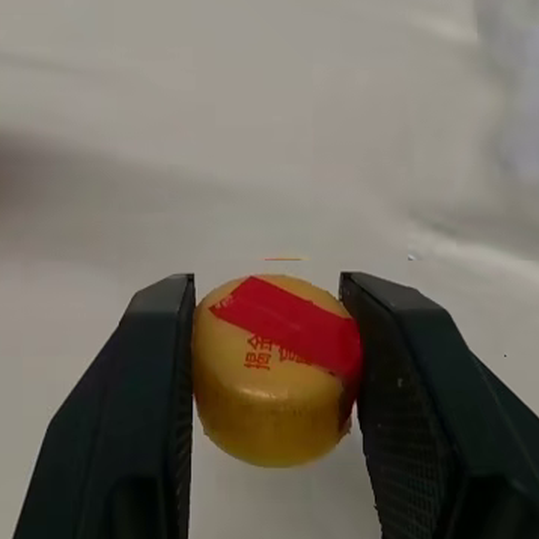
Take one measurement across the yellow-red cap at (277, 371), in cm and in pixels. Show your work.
Physical size ≈ 2.9 cm
Endpoints: (277, 274), (277, 467)
Size in pixels = 467 − 274 = 193 px
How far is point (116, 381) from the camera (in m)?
0.07
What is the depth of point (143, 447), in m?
0.06
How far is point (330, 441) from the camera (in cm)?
8.3
